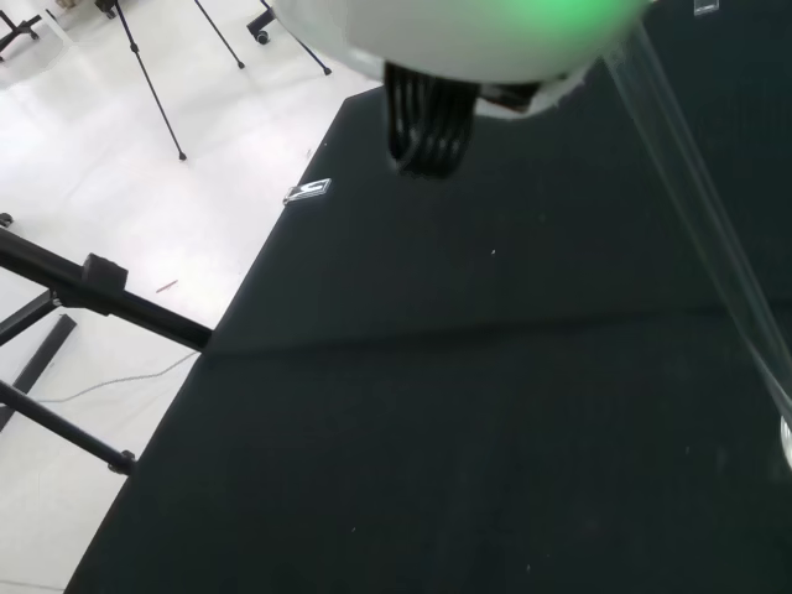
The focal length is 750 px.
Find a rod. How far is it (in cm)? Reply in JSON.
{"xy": [694, 185], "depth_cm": 45.0}
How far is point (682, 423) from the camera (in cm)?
34.5
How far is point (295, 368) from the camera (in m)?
0.50
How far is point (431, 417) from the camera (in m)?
0.42
